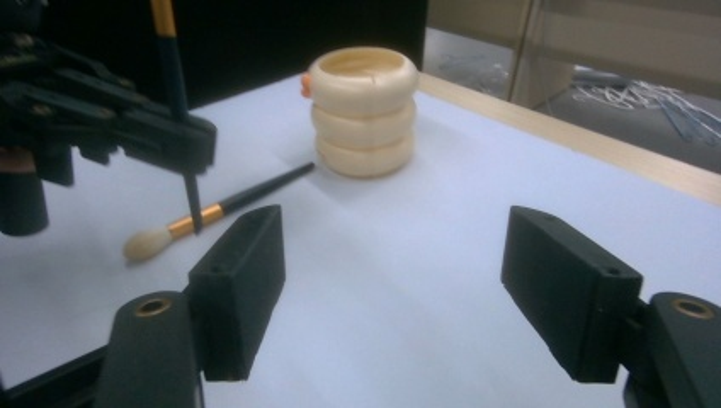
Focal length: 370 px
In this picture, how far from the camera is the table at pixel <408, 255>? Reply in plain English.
Measured from the camera, the table at pixel <408, 255> is 0.285 metres away.
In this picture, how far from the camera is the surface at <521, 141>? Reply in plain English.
Measured from the camera, the surface at <521, 141> is 0.403 metres away.
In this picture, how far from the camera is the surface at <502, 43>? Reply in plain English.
Measured from the camera, the surface at <502, 43> is 1.606 metres away.
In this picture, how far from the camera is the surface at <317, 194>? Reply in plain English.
Measured from the camera, the surface at <317, 194> is 0.348 metres away.
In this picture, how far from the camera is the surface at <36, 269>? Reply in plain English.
Measured from the camera, the surface at <36, 269> is 0.290 metres away.
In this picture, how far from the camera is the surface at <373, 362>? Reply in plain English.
Measured from the camera, the surface at <373, 362> is 0.220 metres away.
